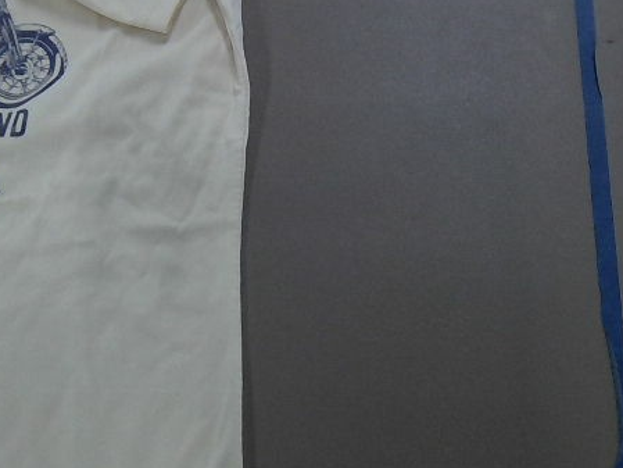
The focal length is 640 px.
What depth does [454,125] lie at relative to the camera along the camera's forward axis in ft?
1.101

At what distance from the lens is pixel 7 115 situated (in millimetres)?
344

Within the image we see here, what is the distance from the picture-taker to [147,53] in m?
0.358

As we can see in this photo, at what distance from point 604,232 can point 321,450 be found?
0.173 meters

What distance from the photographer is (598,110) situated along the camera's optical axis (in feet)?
1.098

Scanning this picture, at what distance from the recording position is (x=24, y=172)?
13.17 inches

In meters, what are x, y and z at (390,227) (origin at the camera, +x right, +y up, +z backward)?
(0.040, 0.003, -0.320)

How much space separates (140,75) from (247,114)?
65mm

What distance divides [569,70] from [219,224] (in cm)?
20.3

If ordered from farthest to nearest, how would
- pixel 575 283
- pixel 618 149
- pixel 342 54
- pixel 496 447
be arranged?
1. pixel 342 54
2. pixel 618 149
3. pixel 575 283
4. pixel 496 447

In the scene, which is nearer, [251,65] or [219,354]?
[219,354]

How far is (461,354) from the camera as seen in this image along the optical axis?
0.299m

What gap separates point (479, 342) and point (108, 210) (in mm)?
195

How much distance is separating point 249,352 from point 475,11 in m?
0.223

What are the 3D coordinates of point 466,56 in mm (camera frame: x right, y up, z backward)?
(84, 97, -348)

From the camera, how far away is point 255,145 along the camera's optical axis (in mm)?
337

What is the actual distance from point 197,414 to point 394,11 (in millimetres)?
238

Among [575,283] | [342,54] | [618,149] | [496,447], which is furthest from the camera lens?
[342,54]

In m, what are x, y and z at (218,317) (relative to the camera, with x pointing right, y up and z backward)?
(-0.045, -0.040, -0.309)

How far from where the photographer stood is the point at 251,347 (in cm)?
30.4

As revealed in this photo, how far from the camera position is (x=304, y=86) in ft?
1.138

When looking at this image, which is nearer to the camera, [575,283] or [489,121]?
[575,283]

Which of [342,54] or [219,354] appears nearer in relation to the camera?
[219,354]
